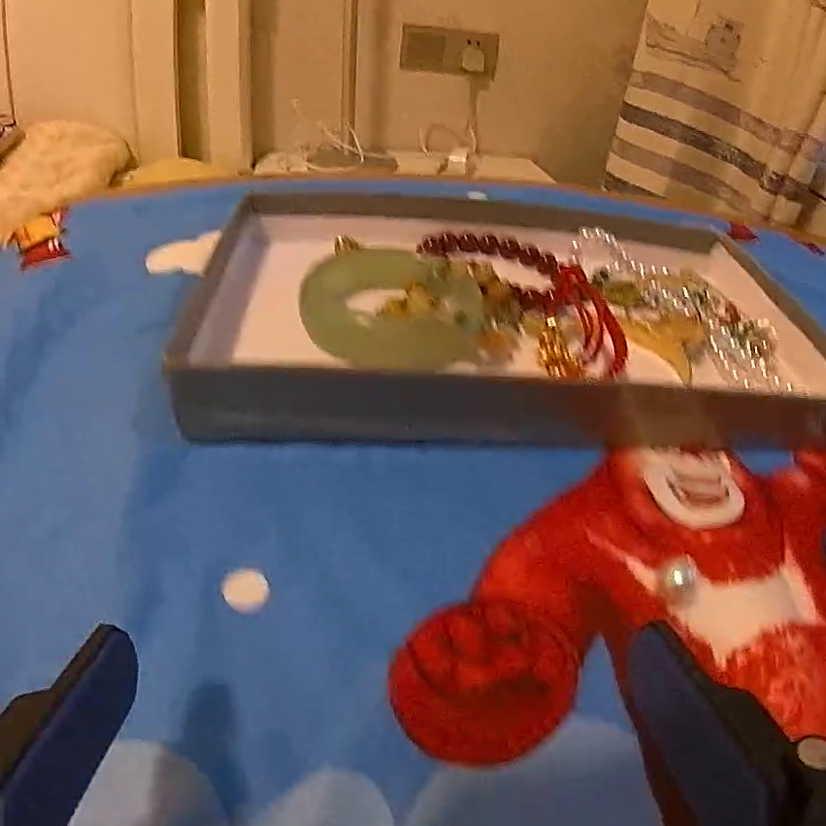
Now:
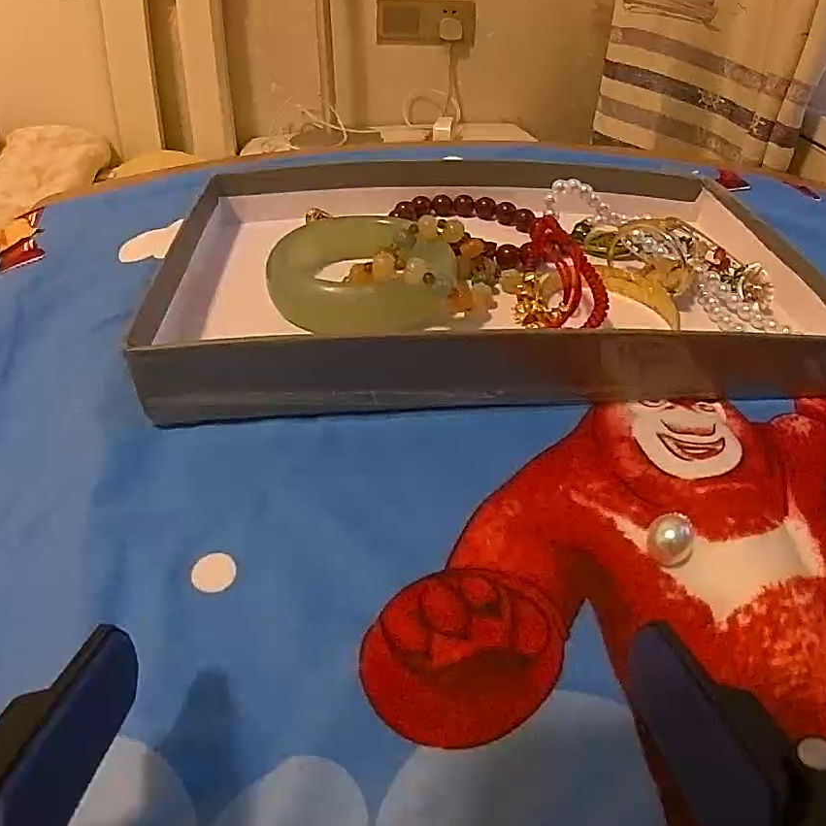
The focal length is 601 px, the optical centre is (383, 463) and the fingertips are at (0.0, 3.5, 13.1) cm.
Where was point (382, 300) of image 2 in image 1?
[414, 335]
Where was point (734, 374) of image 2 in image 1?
[739, 427]
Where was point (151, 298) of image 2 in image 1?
[188, 314]
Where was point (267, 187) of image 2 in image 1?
[298, 210]
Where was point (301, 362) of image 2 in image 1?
[333, 389]
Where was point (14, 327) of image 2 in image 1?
[40, 327]
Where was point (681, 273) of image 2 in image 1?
[694, 326]
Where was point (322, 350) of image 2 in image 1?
[354, 380]
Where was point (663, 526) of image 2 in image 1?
[671, 568]
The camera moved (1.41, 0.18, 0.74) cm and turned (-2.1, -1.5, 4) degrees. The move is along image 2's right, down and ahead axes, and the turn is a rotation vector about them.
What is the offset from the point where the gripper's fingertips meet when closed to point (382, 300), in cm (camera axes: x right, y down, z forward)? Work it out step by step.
Same point in image 1: (414, 335)
Lens distortion: small
Corrected for the turn = (414, 335) rotated by (2.1, 1.5, -4) degrees = (420, 309)
Parallax in x = 420 − 382 = 38 px
Pixels from centre = 420 − 383 = 37 px
Depth = (focal length × move right − pixels from centre × move ahead) ÷ parallax = (601 × 1.41 − 37 × 0.74) ÷ 38 = (847.41 − 27.38) ÷ 38 = 820.03 ÷ 38 = 21.6 cm
Right of the camera = (x − centre x) × depth ÷ focal length = (382 − 383) × 21.6 ÷ 601 = 0.0 cm
Down from the camera = (y − centre y) × depth ÷ focal length = (300 − 463) × 21.6 ÷ 601 = -5.9 cm
From the fingertips = (right, down, depth) − fingertips = (0.0, -5.9, 21.6) − (0.0, 3.5, 13.1) = (0.0, -9.4, 8.5) cm
Between the fingers? no
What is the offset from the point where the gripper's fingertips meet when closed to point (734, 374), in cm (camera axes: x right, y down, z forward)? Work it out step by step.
Same point in image 1: (739, 427)
Lens distortion: too large to triangulate
Depth by eye ≈ 19.1 cm
Right of the camera ≈ 12.8 cm
Down from the camera ≈ -3.3 cm
From the fingertips = (right, down, depth) − fingertips = (12.8, -3.3, 19.1) − (0.0, 3.5, 13.1) = (12.8, -6.8, 6.0) cm
Between the fingers? no
